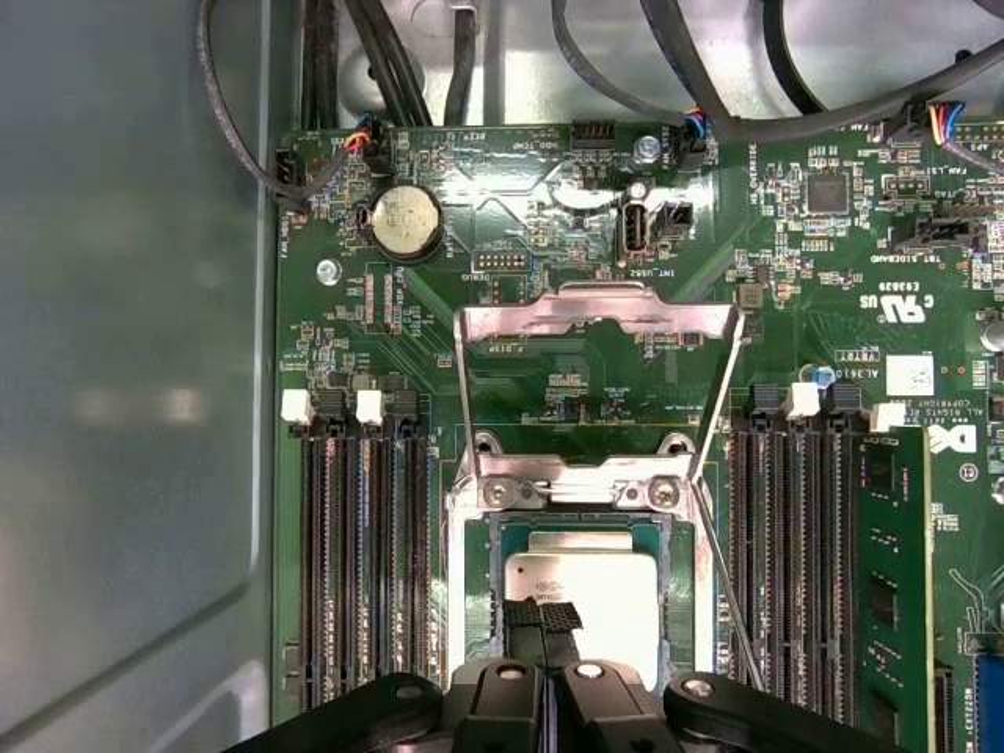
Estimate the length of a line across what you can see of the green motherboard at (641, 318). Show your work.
Real size ≈ 14.9 cm
Endpoints: (638, 645), (644, 124)
Size in pixels = √((644 - 638)² + (645 - 124)²) = 521 px
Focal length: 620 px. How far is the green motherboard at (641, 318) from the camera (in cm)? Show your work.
Distance from the camera = focal length × real size / size in pixels = 620 × 14.9 / 521 = 17.7 cm
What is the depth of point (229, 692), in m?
0.167
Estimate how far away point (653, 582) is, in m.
0.170
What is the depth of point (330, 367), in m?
0.185
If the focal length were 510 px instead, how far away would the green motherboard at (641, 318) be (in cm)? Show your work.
Distance from the camera = focal length × real size / size in pixels = 510 × 14.9 / 521 = 14.6 cm
